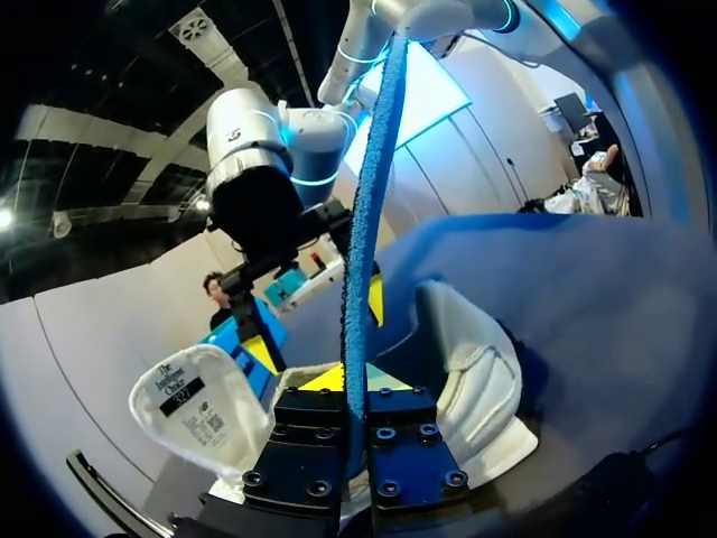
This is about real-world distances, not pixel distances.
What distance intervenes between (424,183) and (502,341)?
2115 mm

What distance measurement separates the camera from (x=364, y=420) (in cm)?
7.4

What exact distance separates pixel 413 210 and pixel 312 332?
1.772 metres

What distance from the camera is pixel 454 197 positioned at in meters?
1.973

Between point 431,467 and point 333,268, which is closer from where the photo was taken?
point 431,467

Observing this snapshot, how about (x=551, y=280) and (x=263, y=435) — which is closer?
(x=263, y=435)

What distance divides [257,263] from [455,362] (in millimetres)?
188

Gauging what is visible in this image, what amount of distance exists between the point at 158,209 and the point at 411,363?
21.174ft

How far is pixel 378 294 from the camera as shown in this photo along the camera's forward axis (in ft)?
0.645

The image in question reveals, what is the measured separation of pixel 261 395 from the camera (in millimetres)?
389

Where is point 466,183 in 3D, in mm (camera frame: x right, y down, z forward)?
(1020, -845, 1915)

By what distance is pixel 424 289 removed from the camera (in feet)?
0.374

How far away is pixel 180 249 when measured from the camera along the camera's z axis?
6.991 ft

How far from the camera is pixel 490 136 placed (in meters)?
1.767

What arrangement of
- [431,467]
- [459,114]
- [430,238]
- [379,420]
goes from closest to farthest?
[431,467] → [379,420] → [430,238] → [459,114]

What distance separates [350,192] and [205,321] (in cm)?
194.6

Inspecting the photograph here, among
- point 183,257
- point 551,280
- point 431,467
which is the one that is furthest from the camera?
point 183,257

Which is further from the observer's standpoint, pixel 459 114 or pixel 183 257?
pixel 183 257

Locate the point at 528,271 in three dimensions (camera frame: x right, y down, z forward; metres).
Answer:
(0.222, -0.003, 0.249)

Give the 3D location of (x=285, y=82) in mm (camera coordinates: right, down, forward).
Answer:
(-1412, -3794, 3380)

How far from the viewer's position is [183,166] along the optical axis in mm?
3699

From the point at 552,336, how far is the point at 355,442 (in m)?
0.189

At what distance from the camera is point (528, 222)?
13.87 inches
